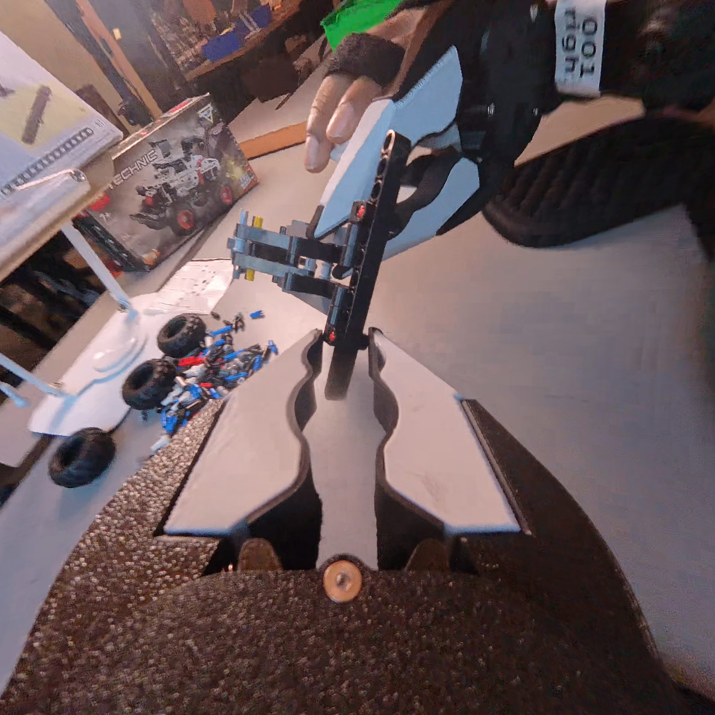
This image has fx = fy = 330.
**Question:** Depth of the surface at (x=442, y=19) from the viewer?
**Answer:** approx. 14.4 cm

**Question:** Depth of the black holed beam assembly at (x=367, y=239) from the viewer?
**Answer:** approx. 13.2 cm

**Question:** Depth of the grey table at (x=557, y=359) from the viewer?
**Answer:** approx. 22.5 cm

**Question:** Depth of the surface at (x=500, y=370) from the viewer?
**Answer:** approx. 23.5 cm

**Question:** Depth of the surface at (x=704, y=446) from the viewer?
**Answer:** approx. 17.0 cm

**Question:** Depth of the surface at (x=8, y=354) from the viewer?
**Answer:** approx. 227.9 cm

